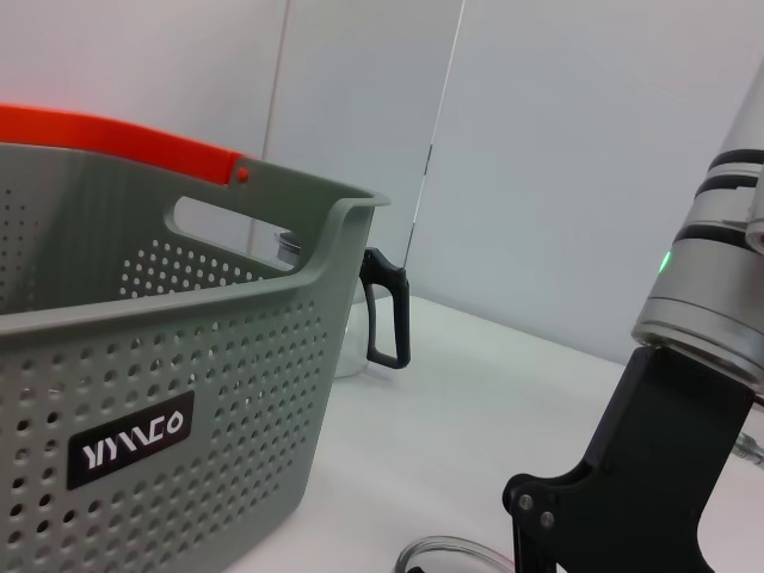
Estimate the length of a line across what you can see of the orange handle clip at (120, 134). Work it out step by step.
Physical size ~ 2.4 cm
Edges: (117, 156), (123, 122)
Size in the image = sqrt((123 - 117)**2 + (156 - 122)**2) = 35 px
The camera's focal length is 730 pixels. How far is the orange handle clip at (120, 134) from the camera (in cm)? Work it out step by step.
Distance = focal length * physical size / size in the image = 730 * 2.4 / 35 = 50.1 cm
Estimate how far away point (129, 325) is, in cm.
25.2
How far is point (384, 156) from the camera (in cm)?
89.5
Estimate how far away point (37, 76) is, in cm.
47.3
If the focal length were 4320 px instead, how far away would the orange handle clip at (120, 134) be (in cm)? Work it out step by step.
Distance = focal length * physical size / size in the image = 4320 * 2.4 / 35 = 296.2 cm
